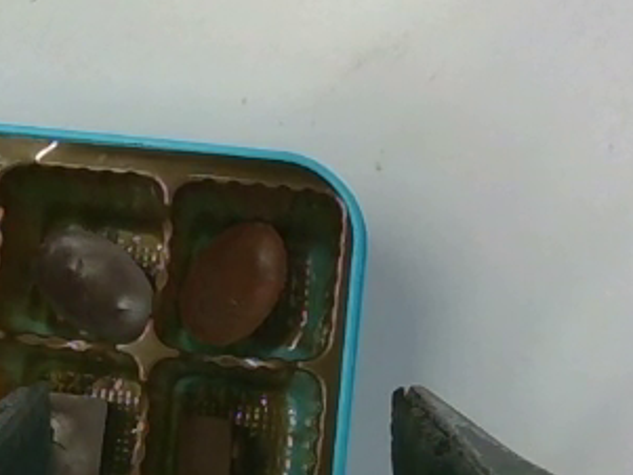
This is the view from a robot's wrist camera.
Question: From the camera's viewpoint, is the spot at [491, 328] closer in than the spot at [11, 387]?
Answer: no

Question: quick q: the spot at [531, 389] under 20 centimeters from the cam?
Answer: no

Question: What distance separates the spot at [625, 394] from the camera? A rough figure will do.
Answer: 27 centimeters

